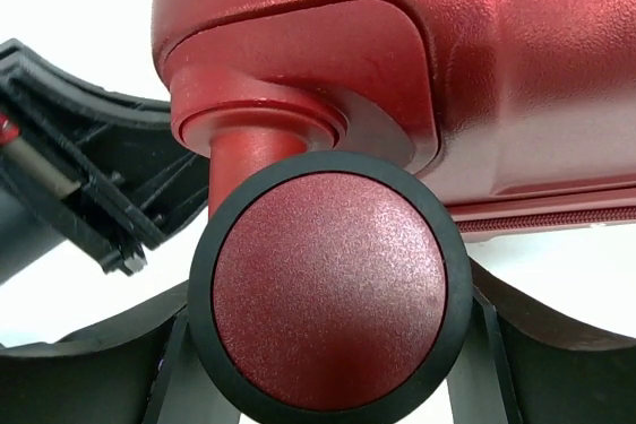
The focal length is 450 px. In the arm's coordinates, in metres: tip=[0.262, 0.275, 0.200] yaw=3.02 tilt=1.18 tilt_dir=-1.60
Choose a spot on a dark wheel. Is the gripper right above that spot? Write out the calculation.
Dark wheel: pixel (331, 290)
Where the gripper would land: (348, 248)
Error right in the picture ≈ 0.013 m (as if seen from straight overhead; perspective puts the point's pixel left of the landing spot)
Error up in the picture ≈ -0.018 m
Picture right, in the arm's axes = (cos(yaw), sin(yaw)) = (cos(3.02), sin(3.02)) = (-0.993, 0.121)
Picture up, in the arm's axes = (-sin(yaw), cos(yaw)) = (-0.121, -0.993)
Move = error right · picture right + error up · picture up = 0.013 · (-0.993, 0.121) + (-0.018) · (-0.121, -0.993) = (-0.011, 0.019) m
New position = tip + move = (0.262, 0.275) + (-0.011, 0.019) = (0.251, 0.294) m
Distance to move = √((-0.011)² + 0.019²) = 0.022 m
Lined up (within 0.02 m)? 0.022 ≥ 0.02, so no
